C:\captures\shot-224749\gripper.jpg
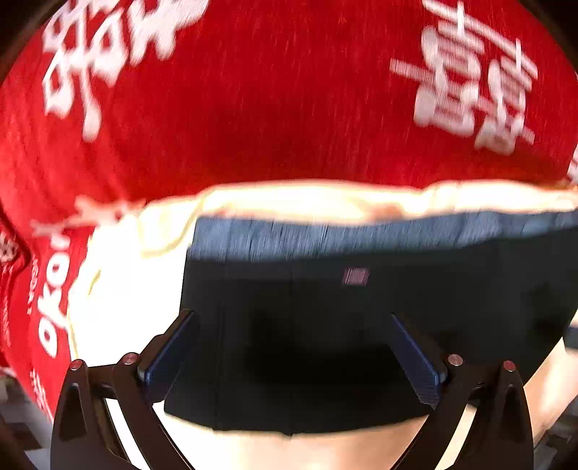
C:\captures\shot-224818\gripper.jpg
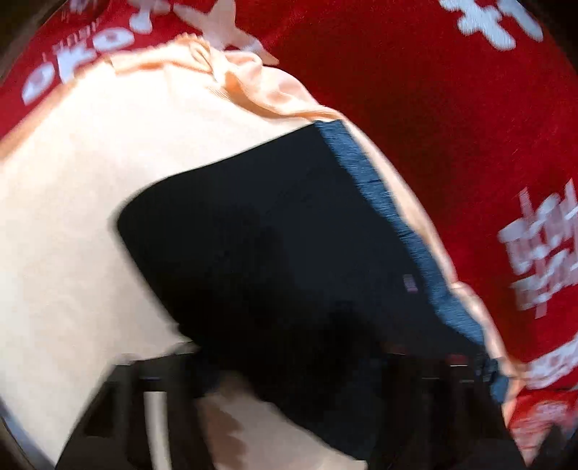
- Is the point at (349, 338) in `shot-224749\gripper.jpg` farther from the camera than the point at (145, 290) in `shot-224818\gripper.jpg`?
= Yes
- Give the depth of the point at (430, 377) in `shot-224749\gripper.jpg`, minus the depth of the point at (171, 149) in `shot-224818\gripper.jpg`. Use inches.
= -3.6
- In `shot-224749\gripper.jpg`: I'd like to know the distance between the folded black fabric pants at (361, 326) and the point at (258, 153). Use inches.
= 6.7
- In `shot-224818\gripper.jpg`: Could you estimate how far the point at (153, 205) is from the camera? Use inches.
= 5.0
